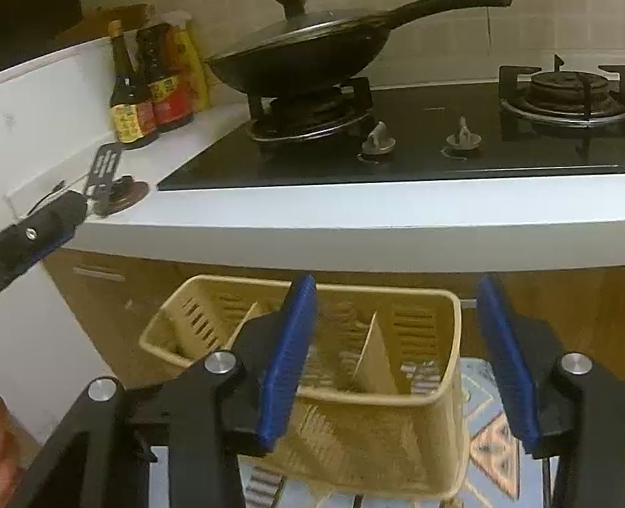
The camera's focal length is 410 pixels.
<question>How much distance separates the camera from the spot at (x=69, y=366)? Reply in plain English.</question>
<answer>0.755m or so.</answer>
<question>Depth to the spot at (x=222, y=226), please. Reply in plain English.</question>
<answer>I'd say 0.426m.</answer>
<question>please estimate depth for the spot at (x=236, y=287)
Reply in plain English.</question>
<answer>The depth is 0.276m.</answer>
